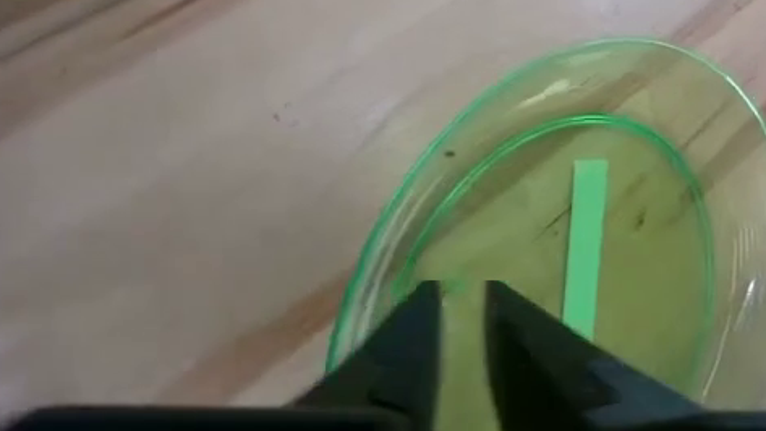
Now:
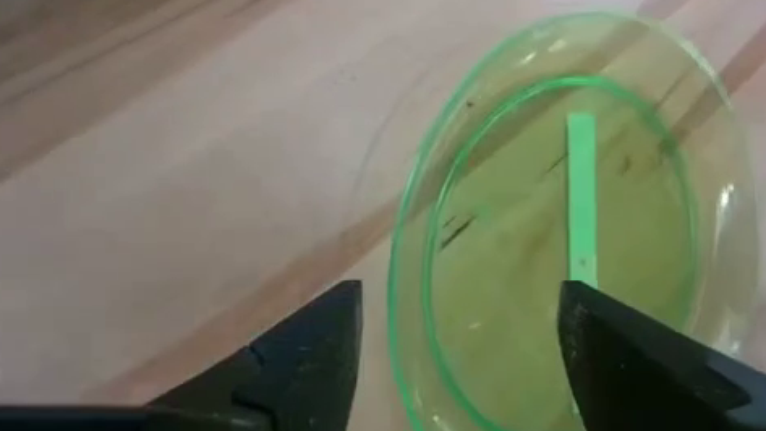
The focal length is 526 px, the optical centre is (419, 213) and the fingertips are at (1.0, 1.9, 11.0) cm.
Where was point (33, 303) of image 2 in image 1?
out of view
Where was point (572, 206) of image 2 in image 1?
[571, 266]
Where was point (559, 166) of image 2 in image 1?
[560, 221]
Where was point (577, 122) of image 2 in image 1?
[586, 169]
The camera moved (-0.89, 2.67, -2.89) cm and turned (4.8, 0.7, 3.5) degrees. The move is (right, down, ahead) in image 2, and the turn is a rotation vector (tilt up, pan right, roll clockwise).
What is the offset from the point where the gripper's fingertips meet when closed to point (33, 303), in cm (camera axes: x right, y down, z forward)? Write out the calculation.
Match in image 1: out of view, so can't triangulate
Estimated depth ≈ 10.3 cm
Right of the camera = (x − centre x) × depth ÷ focal length = (33 − 419) × 10.3 ÷ 526 = -7.6 cm
Down from the camera = (y − centre y) × depth ÷ focal length = (303 − 213) × 10.3 ÷ 526 = 1.8 cm
Offset = (right, down, depth) − fingertips = (-7.6, 1.8, 10.3) − (1.0, 1.9, 11.0) = (-8.6, -0.1, -0.7) cm
Between the fingers? no
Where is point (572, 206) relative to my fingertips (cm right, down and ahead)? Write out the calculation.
Match in image 1: (571, 266)
Lens distortion: small
With the camera's turn undone = (571, 266) rotated by (-4.8, -0.7, -3.5) degrees = (570, 301)
Shift in y = 301 − 206 = 95 px
Pixels from centre = 301 − 213 = 88 px
Depth = (focal length × move down − pixels from centre × move ahead) ÷ shift = (526 × 2.67 − 88 × (-2.89)) ÷ 95 = (1404.42 − (-254.32)) ÷ 95 = 1658.74 ÷ 95 = 17.5 cm
Right of the camera = (x − centre x) × depth ÷ focal length = (572 − 419) × 17.5 ÷ 526 = 5.1 cm
Down from the camera = (y − centre y) × depth ÷ focal length = (206 − 213) × 17.5 ÷ 526 = -0.2 cm
Offset = (right, down, depth) − fingertips = (5.1, -0.2, 17.5) − (1.0, 1.9, 11.0) = (4.1, -2.1, 6.5) cm
Between the fingers? no
